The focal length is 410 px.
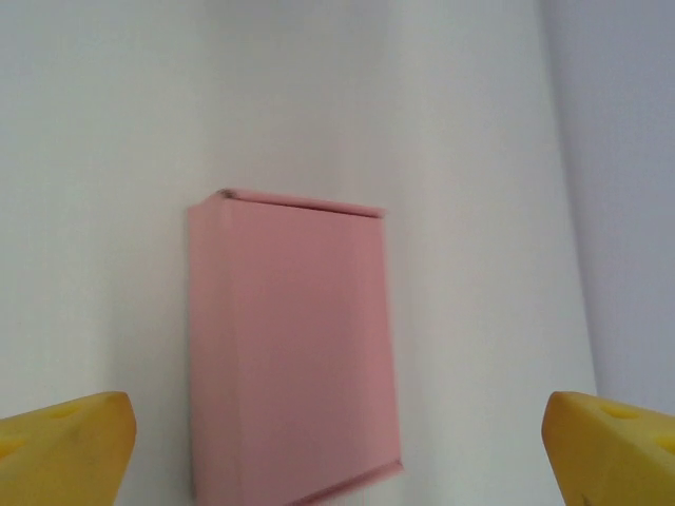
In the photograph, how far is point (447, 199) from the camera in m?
0.35

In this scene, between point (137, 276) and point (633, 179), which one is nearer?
point (137, 276)

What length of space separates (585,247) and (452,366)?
31.5cm

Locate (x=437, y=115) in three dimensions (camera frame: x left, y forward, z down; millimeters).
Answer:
(-85, 360, -120)

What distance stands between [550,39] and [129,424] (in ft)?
2.11

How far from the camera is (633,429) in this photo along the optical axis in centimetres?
7.2

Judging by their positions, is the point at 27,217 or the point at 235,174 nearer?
the point at 27,217

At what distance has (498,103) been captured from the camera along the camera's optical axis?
0.43 metres

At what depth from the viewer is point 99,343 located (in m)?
0.18

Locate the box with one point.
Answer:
(294, 347)

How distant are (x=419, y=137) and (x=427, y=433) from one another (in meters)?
0.23

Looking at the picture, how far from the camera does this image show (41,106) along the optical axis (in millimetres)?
176

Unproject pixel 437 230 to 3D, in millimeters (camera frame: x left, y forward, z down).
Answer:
(-80, 339, -18)

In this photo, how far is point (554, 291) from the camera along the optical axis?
0.45 metres

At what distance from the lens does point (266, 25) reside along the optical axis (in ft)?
0.85

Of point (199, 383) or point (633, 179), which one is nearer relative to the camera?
point (199, 383)

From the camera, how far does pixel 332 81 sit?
28.9 centimetres

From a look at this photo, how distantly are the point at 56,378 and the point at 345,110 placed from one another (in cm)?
23.1
